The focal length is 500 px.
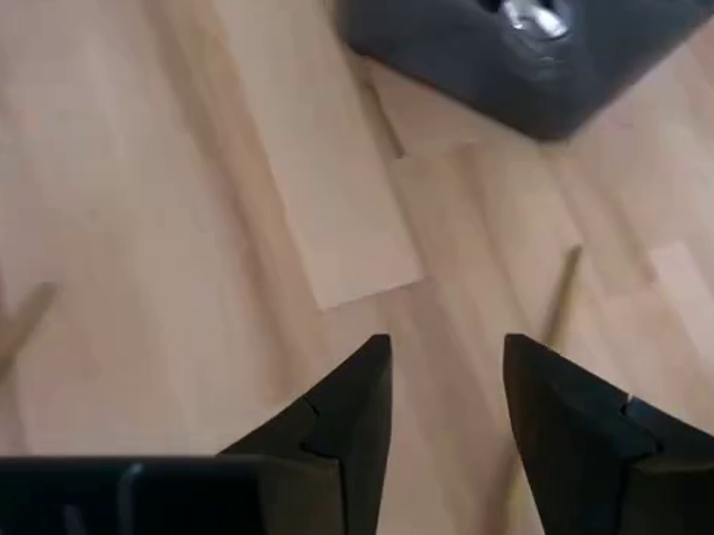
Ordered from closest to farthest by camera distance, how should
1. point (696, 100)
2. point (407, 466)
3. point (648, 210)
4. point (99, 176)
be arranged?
point (407, 466), point (99, 176), point (648, 210), point (696, 100)

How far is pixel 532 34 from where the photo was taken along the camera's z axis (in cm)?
17.1

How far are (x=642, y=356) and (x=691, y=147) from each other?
11.1cm

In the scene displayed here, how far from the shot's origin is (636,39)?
0.515 ft

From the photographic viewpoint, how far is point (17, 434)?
0.16 m

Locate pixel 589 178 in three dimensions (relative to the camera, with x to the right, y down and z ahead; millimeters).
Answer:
(102, -39, 210)

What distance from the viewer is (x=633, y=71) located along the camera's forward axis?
0.554ft

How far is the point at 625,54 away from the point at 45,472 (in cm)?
19.2

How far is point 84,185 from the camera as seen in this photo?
0.604 feet

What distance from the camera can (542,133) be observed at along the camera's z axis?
0.691 ft

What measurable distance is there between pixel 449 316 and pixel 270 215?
76mm

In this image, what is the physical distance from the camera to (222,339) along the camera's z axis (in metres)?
0.17

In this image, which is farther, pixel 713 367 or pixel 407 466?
pixel 713 367

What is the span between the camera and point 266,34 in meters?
0.21

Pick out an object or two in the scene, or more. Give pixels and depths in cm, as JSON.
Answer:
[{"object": "thin gold handle", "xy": [563, 301], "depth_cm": 18.9}]

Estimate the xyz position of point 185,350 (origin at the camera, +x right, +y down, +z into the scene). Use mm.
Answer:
(-55, 27, 169)

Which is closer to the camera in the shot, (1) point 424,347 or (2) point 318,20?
(1) point 424,347

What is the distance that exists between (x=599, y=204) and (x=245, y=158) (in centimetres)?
14.7
